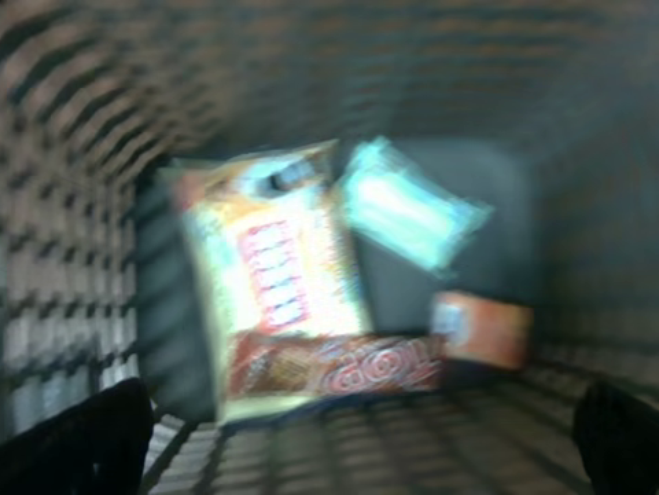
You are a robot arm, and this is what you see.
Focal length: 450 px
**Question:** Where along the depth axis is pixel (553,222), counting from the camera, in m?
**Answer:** ~0.384 m.

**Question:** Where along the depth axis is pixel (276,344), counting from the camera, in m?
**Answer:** ~0.343 m.

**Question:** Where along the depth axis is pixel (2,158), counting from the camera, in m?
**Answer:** ~0.241 m.

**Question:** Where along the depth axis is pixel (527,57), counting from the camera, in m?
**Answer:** ~0.305 m.

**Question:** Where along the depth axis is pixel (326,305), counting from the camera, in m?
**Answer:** ~0.360 m.

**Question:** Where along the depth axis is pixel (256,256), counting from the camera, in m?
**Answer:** ~0.354 m.

